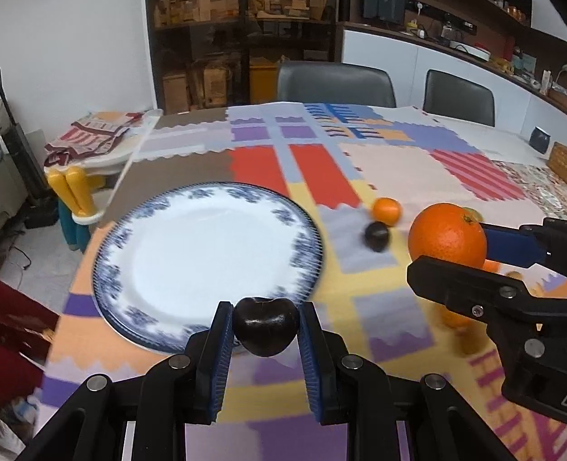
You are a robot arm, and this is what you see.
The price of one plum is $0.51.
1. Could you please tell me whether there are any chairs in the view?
Yes, there are.
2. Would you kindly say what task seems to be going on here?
Grippers seem to be picking up round, fruit-like items, perhaps to put them on the plate.
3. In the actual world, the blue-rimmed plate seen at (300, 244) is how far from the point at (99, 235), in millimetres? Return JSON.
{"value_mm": 223}
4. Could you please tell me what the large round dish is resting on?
The dish is resting on a table with a colourful patterned covering.
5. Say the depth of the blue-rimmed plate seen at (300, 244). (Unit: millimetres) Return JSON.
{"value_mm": 259}
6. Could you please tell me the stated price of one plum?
The stated price of one plum is $0.51.
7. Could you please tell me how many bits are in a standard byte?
Eight bits
